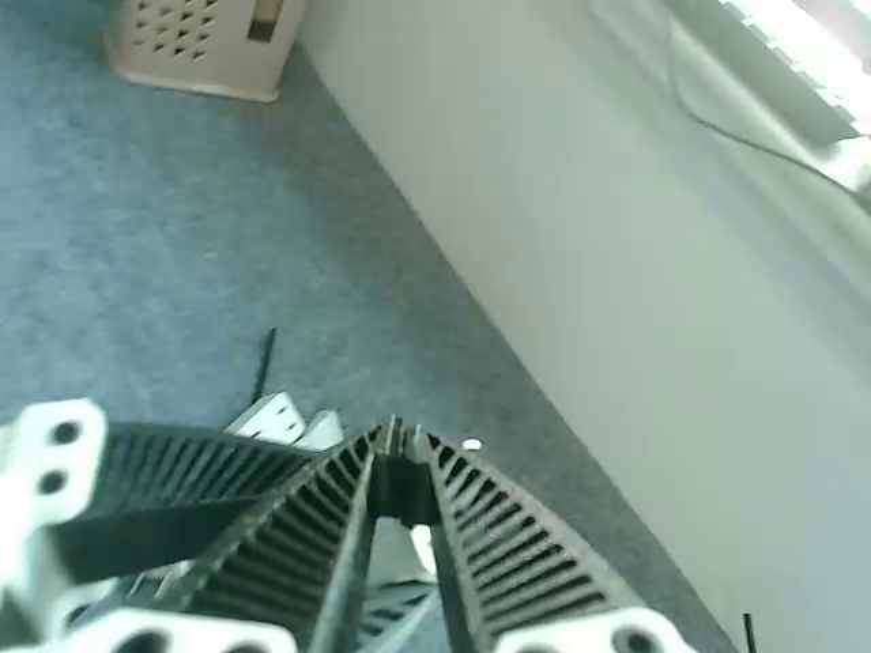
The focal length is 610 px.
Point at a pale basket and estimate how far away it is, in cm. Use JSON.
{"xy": [206, 46], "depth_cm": 51.5}
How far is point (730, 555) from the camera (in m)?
0.448
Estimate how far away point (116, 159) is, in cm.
43.6
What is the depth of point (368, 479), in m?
0.111
